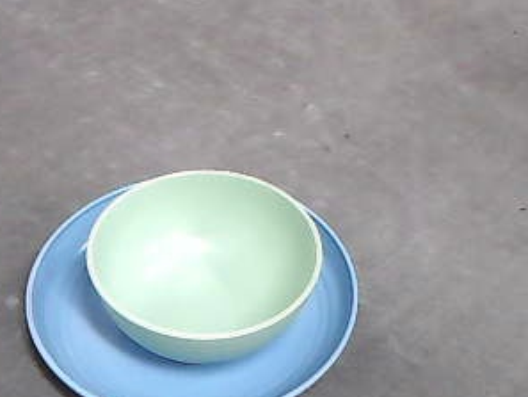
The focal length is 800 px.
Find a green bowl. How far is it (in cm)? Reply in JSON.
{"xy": [205, 259], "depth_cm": 52.5}
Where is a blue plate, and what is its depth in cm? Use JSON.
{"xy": [134, 383], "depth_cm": 45.9}
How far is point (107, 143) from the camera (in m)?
0.623
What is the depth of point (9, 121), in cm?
63.7
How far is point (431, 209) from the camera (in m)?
0.586
